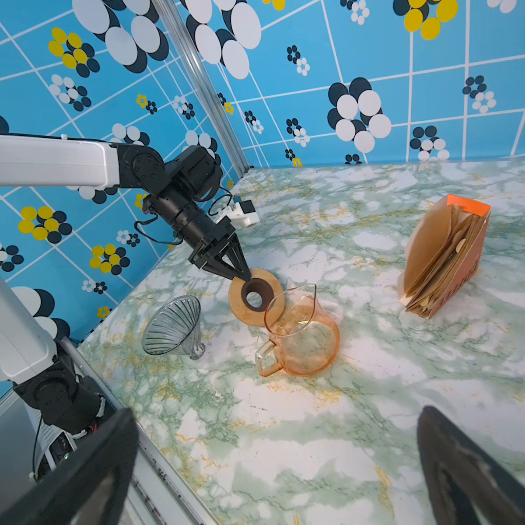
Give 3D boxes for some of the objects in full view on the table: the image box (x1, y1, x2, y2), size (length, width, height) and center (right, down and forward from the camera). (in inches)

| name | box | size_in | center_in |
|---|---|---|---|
| orange glass mug | [256, 284, 340, 377] | [5.3, 4.9, 3.1] | [1.6, 3.2, 17.9] |

